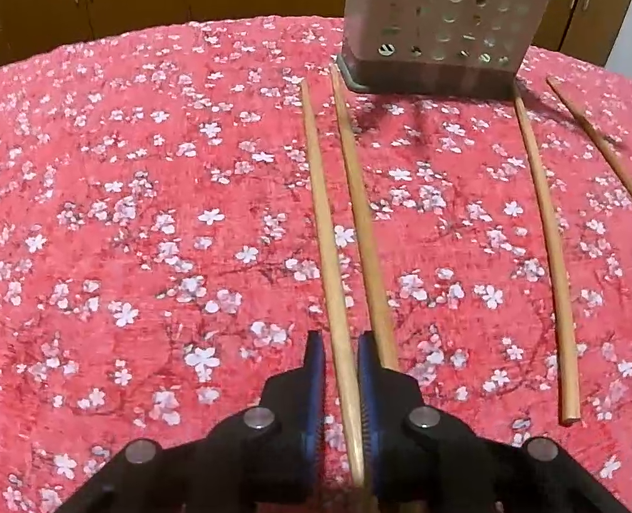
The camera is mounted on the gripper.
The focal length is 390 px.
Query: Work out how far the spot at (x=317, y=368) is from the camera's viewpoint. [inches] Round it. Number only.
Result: 4
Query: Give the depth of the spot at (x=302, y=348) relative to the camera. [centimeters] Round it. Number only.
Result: 13
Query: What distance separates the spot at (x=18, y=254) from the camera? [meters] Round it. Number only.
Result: 0.14
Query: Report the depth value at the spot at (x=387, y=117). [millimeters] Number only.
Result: 212
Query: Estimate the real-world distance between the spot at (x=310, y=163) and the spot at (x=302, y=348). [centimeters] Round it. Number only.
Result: 9
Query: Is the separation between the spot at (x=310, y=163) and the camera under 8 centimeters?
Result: No.
